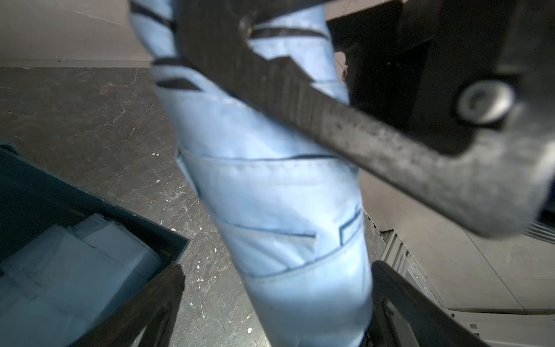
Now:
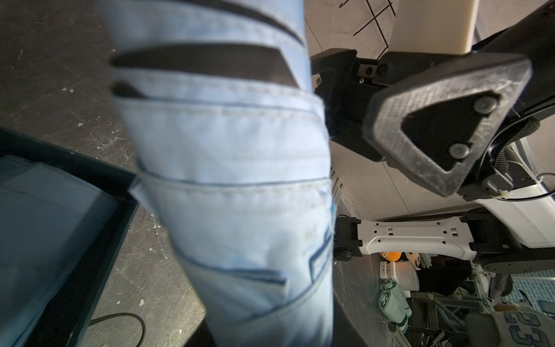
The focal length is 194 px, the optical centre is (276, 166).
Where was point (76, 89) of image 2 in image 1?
[161, 153]
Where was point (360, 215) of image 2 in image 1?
[439, 298]
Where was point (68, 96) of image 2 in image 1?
[154, 159]
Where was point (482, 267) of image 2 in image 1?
out of view
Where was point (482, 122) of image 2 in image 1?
moved
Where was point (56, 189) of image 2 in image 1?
[117, 245]
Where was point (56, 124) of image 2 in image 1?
[142, 180]
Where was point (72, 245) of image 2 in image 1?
[117, 299]
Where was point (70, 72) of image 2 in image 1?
[159, 141]
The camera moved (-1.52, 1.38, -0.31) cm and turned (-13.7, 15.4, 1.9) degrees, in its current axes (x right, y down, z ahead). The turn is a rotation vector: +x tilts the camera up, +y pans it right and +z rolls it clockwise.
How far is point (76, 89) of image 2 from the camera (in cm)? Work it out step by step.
Match in image 1: (161, 153)
Lens distortion: small
With the camera's turn undone = (161, 153) rotated by (13.7, -15.4, -1.9) degrees = (64, 101)
Parallax in x = 64 - 76 = -12 px
Pixels from centre = 64 - 276 = -212 px
Depth = (focal length * move right - pixels from centre * move ahead) / parallax = (194 * (-1.52) - (-212) * (-0.31)) / (-12) = (-294.88 - 65.72) / (-12) = -360.6 / (-12) = 30.1 cm
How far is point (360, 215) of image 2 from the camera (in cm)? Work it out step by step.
Match in image 1: (439, 298)
Lens distortion: small, but non-square pixels can throw off triangulation
Depth ~ 83.2 cm
